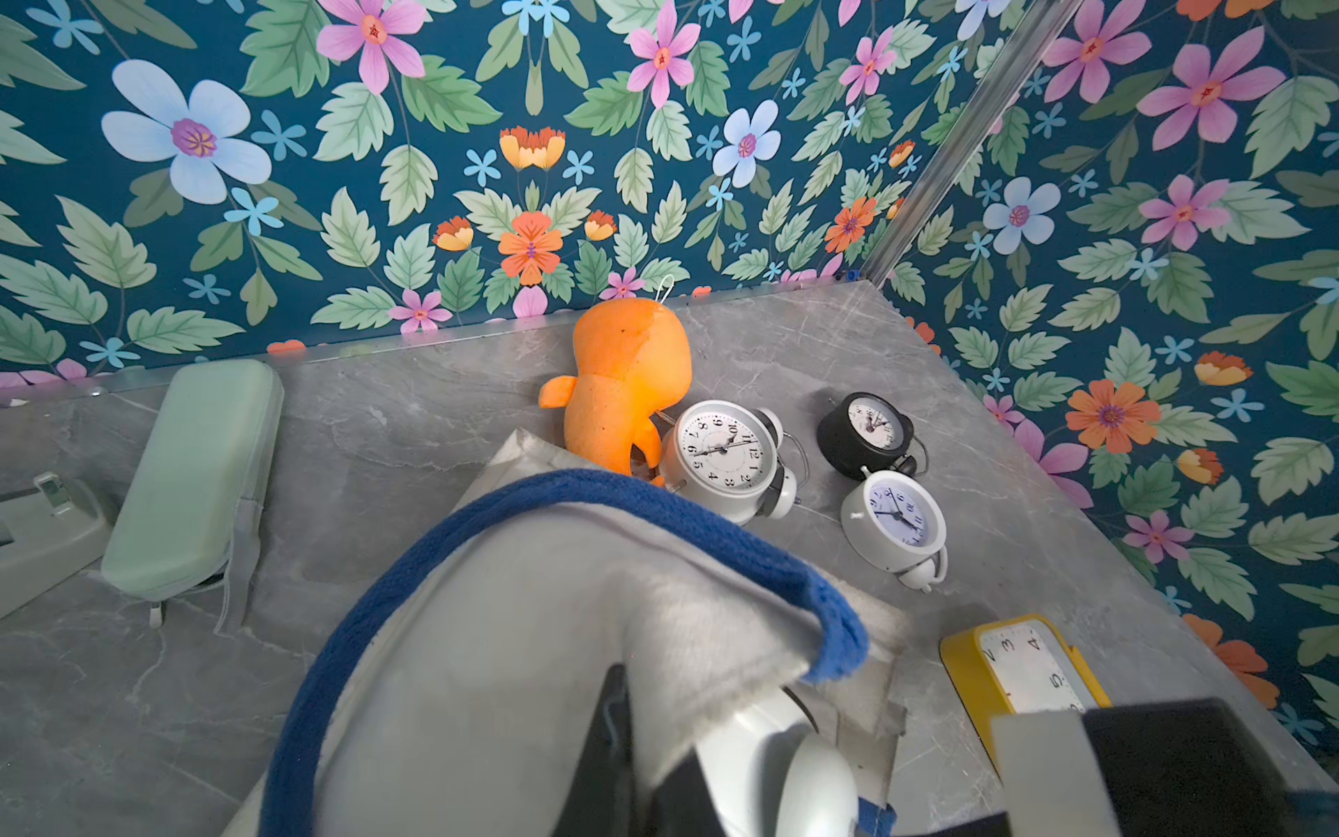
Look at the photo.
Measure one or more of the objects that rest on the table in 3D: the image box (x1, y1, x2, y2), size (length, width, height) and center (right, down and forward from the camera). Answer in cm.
light green case: [101, 360, 284, 631]; [17.9, 7.8, 5.0]; [-34.1, 4.8, 33.2] cm
orange plush toy: [539, 299, 692, 475]; [14.9, 12.2, 9.6]; [-5.3, -2.1, 45.1] cm

